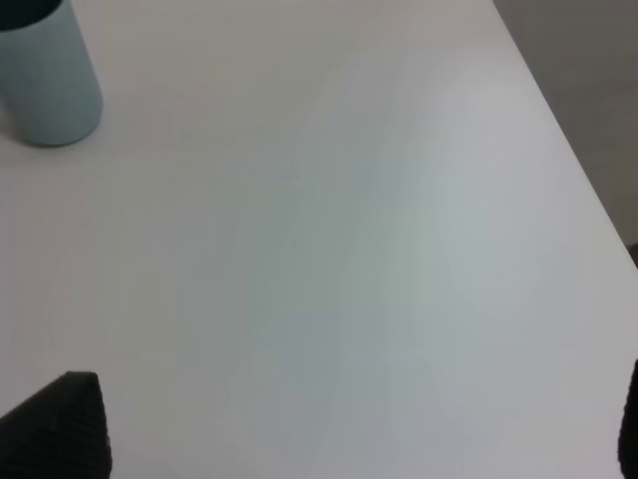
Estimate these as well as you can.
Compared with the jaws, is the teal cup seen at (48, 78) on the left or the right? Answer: Pretty sure it's left.
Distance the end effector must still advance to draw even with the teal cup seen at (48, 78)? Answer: Roughly 336 mm ahead of the tips.
